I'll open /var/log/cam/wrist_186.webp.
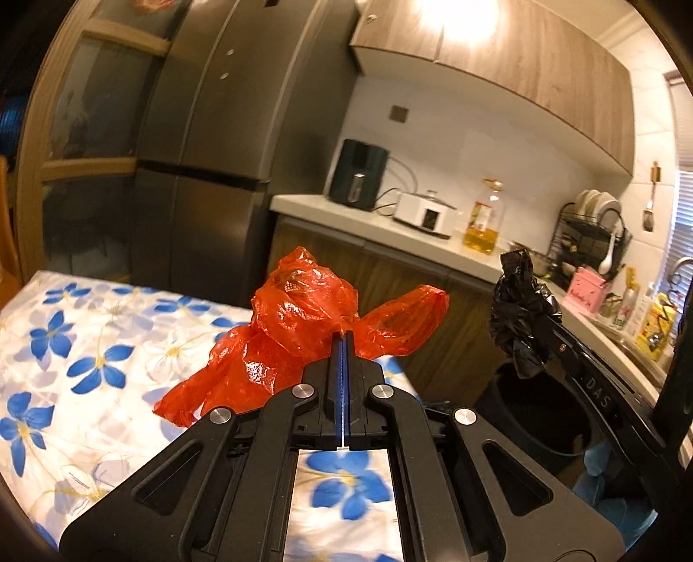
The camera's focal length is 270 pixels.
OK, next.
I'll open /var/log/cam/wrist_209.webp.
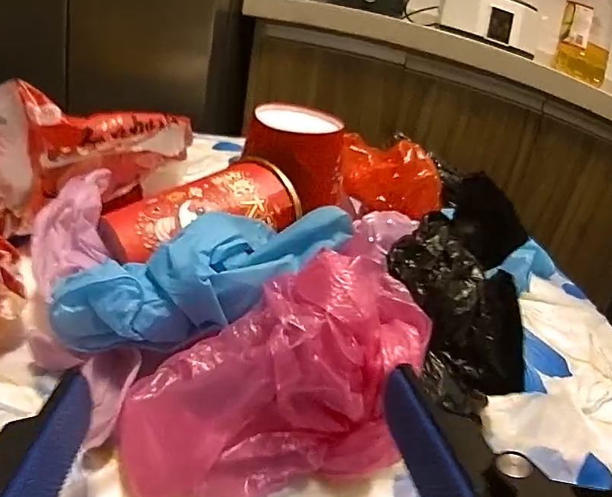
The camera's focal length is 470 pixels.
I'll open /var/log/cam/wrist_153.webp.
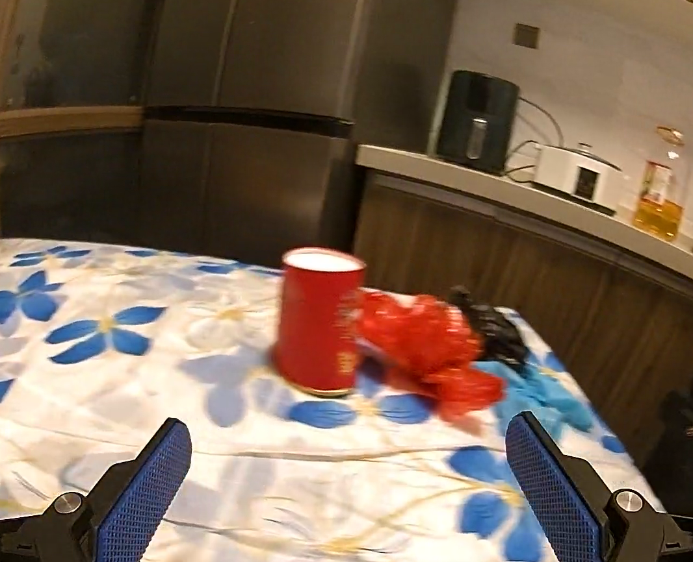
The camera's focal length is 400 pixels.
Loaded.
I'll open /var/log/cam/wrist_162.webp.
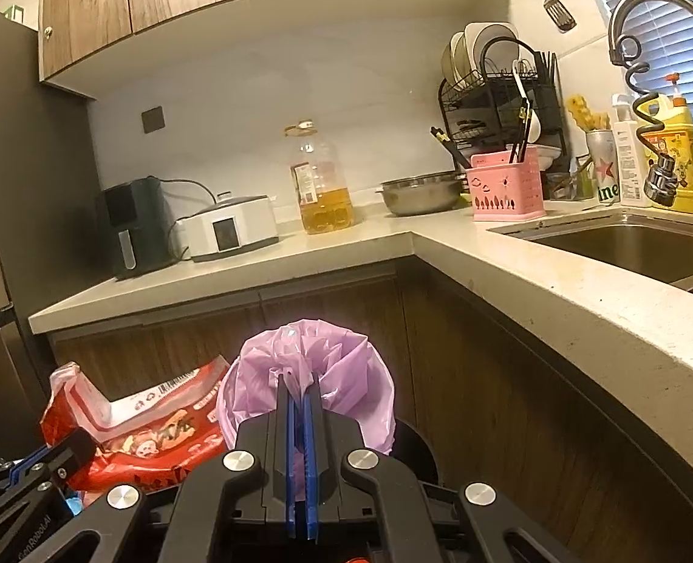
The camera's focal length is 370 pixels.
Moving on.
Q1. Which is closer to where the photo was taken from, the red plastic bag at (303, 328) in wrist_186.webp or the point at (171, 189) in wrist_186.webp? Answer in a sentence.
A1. Weighing the red plastic bag at (303, 328) in wrist_186.webp against the point at (171, 189) in wrist_186.webp for camera distance, the nearer is the red plastic bag at (303, 328) in wrist_186.webp.

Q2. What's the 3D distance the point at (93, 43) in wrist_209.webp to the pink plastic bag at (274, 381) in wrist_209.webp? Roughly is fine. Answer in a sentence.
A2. The distance from the point at (93, 43) in wrist_209.webp to the pink plastic bag at (274, 381) in wrist_209.webp is 940 millimeters.

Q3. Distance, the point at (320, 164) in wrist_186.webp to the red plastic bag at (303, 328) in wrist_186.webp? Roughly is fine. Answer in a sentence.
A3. Measured point to point, the point at (320, 164) in wrist_186.webp and the red plastic bag at (303, 328) in wrist_186.webp are 1177 millimeters apart.

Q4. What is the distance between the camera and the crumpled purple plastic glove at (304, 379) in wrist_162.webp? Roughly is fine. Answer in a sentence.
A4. The crumpled purple plastic glove at (304, 379) in wrist_162.webp is at a depth of 125 millimeters.

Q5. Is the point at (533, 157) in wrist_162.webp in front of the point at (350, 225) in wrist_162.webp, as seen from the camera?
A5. yes

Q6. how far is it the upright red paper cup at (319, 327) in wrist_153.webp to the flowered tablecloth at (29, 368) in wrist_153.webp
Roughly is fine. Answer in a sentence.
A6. Measured point to point, the upright red paper cup at (319, 327) in wrist_153.webp and the flowered tablecloth at (29, 368) in wrist_153.webp are 212 millimeters apart.

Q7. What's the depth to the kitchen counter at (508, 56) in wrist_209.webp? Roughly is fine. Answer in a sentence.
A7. From the lens, the kitchen counter at (508, 56) in wrist_209.webp is about 760 millimeters away.

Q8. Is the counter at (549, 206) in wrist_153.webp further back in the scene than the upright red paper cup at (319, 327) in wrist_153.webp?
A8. yes

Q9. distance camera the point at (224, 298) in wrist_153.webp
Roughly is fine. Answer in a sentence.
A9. The point at (224, 298) in wrist_153.webp has a depth from the camera of 363 millimeters.

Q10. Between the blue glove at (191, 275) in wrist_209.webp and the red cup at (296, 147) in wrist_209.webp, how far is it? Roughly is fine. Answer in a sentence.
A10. The 3D distance between the red cup at (296, 147) in wrist_209.webp and the blue glove at (191, 275) in wrist_209.webp comes to 109 millimeters.

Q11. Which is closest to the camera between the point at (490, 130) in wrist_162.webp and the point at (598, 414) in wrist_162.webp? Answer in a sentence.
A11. Of the two, the point at (490, 130) in wrist_162.webp and the point at (598, 414) in wrist_162.webp, the one nearest the camera is the point at (598, 414) in wrist_162.webp.

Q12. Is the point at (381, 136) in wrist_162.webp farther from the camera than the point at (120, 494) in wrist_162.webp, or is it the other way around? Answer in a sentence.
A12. Of the point at (381, 136) in wrist_162.webp and the point at (120, 494) in wrist_162.webp, the more remote from the camera is the point at (381, 136) in wrist_162.webp.

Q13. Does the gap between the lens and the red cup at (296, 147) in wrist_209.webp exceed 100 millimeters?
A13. yes

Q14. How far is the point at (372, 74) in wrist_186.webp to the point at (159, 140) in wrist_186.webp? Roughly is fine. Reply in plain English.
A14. Straight-line distance, the point at (372, 74) in wrist_186.webp to the point at (159, 140) in wrist_186.webp: 1087 millimeters.

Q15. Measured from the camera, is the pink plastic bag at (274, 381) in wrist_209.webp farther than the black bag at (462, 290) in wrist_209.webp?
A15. no

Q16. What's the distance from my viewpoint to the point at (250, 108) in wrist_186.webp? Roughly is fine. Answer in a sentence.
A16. The point at (250, 108) in wrist_186.webp appears at a camera distance of 656 millimeters.

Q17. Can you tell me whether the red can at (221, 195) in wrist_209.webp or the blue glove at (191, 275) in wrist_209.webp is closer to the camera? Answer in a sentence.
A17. Comparing the red can at (221, 195) in wrist_209.webp and the blue glove at (191, 275) in wrist_209.webp, the smaller distance from the camera belongs to the blue glove.

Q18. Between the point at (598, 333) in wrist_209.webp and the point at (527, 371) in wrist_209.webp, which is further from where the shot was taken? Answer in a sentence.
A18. Of the point at (527, 371) in wrist_209.webp and the point at (598, 333) in wrist_209.webp, the camera is farther from the point at (598, 333) in wrist_209.webp.

